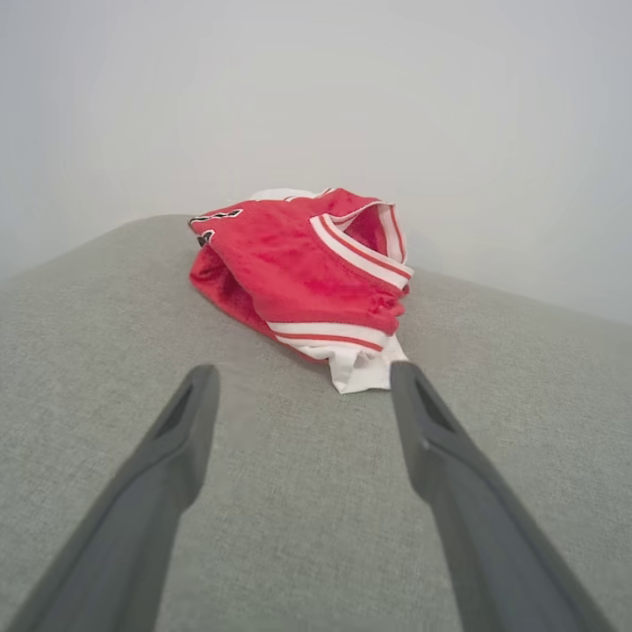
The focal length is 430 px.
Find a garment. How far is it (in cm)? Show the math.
Location: (303, 271)
Edges: (199, 291), (408, 291)
Size in the image = 408 − 199 = 209 px
Physical size ≈ 16.9 cm
Depth = focal length × physical size ÷ size in the image = 430 × 16.9 ÷ 209 = 34.8 cm
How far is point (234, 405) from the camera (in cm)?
27.0
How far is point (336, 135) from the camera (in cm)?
62.8
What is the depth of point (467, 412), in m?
0.289
